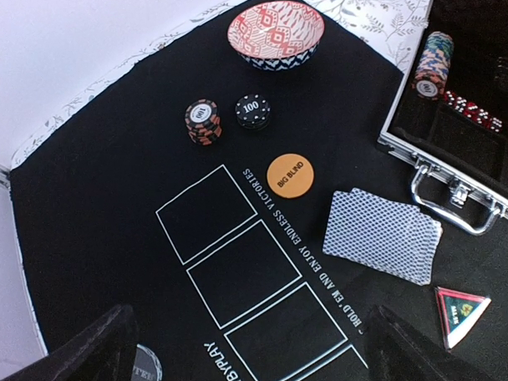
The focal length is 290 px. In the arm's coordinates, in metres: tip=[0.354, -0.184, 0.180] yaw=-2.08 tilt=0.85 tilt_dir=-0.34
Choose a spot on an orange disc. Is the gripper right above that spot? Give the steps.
Orange disc: at (289, 175)
Going straight down, the gripper lands at: (283, 303)
Error right in the image ≈ 0.011 m
Error up in the image ≈ 0.129 m
Image right, in the arm's axes = (cos(yaw), sin(yaw)) = (cos(-2.08), sin(-2.08)) = (-0.487, -0.873)
Image up, in the arm's axes = (-sin(yaw), cos(yaw)) = (0.873, -0.487)
Move = error right · image right + error up · image up = 0.011 · (-0.487, -0.873) + 0.129 · (0.873, -0.487) = (0.107, -0.072) m
Goal = tip + move = (0.354, -0.184) + (0.107, -0.072) = (0.461, -0.256) m
Length of the move = √(0.107² + (-0.072)²) = 0.129 m
Lined up (within 0.02 m)? 0.129 ≥ 0.02, so no
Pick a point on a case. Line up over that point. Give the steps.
Case: at (444, 158)
Going straight down, the gripper lands at: (283, 303)
Error right in the image ≈ 0.168 m
Error up in the image ≈ 0.121 m
Image right, in the arm's axes = (cos(yaw), sin(yaw)) = (cos(-2.08), sin(-2.08)) = (-0.487, -0.873)
Image up, in the arm's axes = (-sin(yaw), cos(yaw)) = (0.873, -0.487)
Move = error right · image right + error up · image up = 0.168 · (-0.487, -0.873) + 0.121 · (0.873, -0.487) = (0.024, -0.206) m
Goal = tip + move = (0.354, -0.184) + (0.024, -0.206) = (0.378, -0.390) m
Length of the move = √(0.024² + (-0.206)²) = 0.207 m
Lined up already (within 0.02 m)? 0.207 ≥ 0.02, so no
